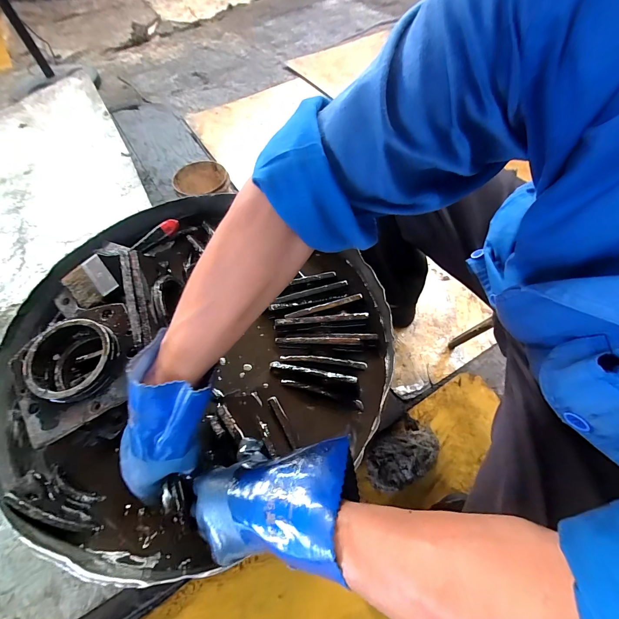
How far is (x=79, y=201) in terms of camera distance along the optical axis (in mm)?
1188

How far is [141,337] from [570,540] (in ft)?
1.41

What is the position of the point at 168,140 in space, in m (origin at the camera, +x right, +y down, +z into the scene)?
(-0.660, -0.788, 1.453)

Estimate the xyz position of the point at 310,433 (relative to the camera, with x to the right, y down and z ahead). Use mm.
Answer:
(1, 198, 497)

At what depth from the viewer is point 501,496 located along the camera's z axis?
31.6 cm

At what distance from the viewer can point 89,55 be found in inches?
79.88

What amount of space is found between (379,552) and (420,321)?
776 millimetres

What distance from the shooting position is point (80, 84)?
4.651 feet

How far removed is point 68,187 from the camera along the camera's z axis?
1.23 meters

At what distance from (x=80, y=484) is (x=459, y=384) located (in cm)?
81.9

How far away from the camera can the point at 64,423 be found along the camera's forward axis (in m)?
0.38

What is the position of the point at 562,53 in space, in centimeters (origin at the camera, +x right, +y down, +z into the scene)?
(13.3, -13.5, 16.4)

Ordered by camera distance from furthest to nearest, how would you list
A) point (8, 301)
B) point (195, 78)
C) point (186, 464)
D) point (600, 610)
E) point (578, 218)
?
point (195, 78), point (8, 301), point (186, 464), point (578, 218), point (600, 610)

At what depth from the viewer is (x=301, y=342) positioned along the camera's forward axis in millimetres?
496

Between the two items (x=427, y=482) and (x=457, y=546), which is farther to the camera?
(x=427, y=482)

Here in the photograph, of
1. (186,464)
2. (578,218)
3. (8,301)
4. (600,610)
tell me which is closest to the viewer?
(600,610)

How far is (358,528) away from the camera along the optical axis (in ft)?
0.83

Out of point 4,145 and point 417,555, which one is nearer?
point 417,555

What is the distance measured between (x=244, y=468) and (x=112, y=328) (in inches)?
10.49

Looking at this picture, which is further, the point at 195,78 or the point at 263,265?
the point at 195,78

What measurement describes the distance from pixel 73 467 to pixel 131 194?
1.11 metres

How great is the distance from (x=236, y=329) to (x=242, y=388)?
0.617 ft

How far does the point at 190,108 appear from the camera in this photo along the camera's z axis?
1.80 metres
